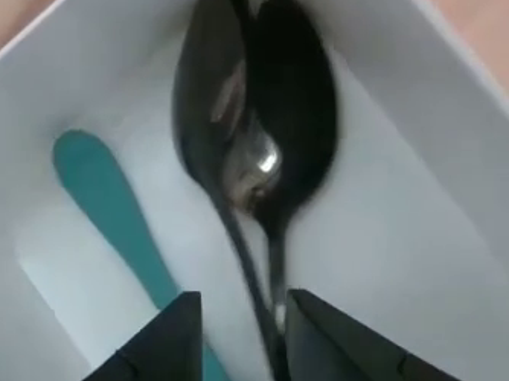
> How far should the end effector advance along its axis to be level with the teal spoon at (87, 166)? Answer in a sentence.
The gripper's remaining advance to be level with the teal spoon at (87, 166) is 2.5 inches.
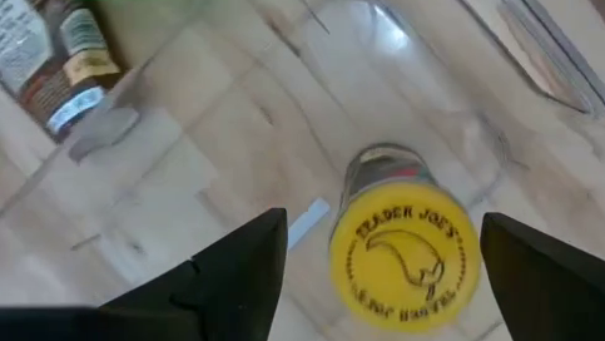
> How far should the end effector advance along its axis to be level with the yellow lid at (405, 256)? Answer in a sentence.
The gripper's remaining advance to be level with the yellow lid at (405, 256) is 0.4 inches.
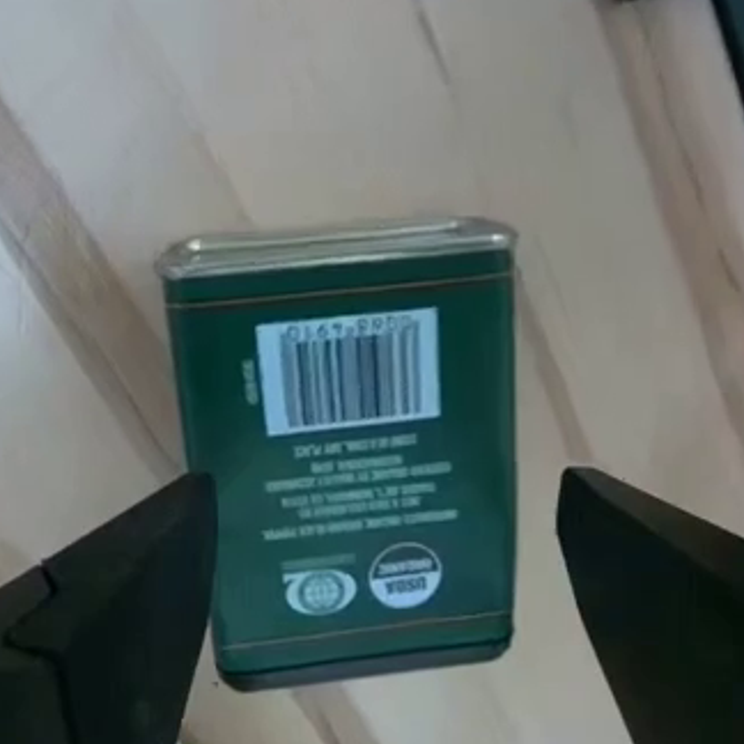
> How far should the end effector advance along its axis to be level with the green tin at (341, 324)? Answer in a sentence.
The gripper's remaining advance to be level with the green tin at (341, 324) is 0.6 inches.
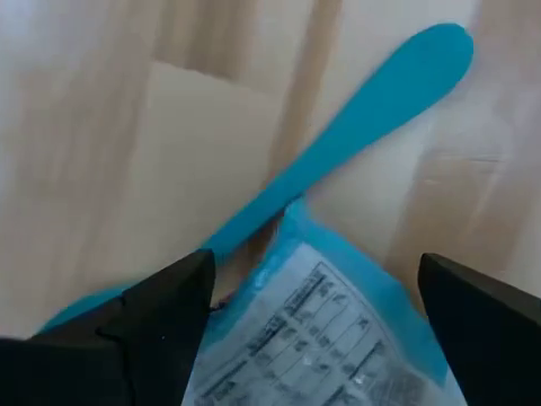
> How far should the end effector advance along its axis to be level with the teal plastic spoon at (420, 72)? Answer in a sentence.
The gripper's remaining advance to be level with the teal plastic spoon at (420, 72) is 0.6 inches.
